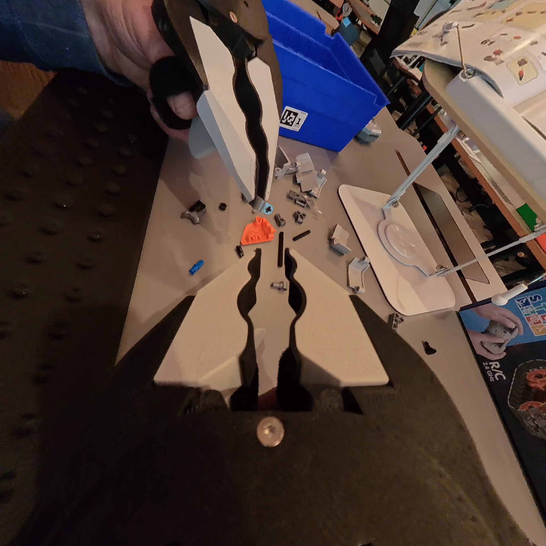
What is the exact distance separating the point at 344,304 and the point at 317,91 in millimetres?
344

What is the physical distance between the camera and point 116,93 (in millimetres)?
226

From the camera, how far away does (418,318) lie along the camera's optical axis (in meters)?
0.308

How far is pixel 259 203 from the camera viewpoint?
157 mm

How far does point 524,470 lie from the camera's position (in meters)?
0.259

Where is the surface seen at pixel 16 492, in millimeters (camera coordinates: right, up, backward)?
(-107, -92, -96)

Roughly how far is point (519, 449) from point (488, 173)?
2.006 metres

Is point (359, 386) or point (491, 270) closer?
point (359, 386)

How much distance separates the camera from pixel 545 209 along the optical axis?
0.208 m

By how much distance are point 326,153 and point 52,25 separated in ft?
1.169

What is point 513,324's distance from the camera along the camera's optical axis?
29.4cm

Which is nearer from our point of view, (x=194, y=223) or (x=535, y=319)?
(x=194, y=223)

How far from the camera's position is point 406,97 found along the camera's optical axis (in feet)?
7.484

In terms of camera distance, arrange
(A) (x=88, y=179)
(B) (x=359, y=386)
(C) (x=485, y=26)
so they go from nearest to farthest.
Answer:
(B) (x=359, y=386) → (A) (x=88, y=179) → (C) (x=485, y=26)

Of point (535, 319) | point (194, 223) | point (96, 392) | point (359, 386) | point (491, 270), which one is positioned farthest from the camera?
point (491, 270)

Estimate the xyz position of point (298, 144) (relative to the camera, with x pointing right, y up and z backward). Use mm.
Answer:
(42, 215, -383)

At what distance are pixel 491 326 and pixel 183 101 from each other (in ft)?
1.421

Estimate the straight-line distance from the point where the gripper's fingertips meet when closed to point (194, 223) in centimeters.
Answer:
10.5

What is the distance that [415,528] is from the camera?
0.124 feet

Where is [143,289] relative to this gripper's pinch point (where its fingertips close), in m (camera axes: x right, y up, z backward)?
(-0.099, -0.027, -0.023)

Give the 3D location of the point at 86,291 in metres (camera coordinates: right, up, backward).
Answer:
(-0.114, -0.011, -0.140)

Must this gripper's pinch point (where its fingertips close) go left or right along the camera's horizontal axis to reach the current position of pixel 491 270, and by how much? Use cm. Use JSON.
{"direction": "right", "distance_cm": 47.4}

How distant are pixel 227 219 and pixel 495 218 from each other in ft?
6.316

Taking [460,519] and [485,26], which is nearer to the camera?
[460,519]

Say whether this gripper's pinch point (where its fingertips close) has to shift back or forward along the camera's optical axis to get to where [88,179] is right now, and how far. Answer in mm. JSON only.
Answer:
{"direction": "forward", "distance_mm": 21}

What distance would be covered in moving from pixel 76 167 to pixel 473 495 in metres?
0.259

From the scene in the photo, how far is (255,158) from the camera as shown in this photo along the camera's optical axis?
0.149 metres
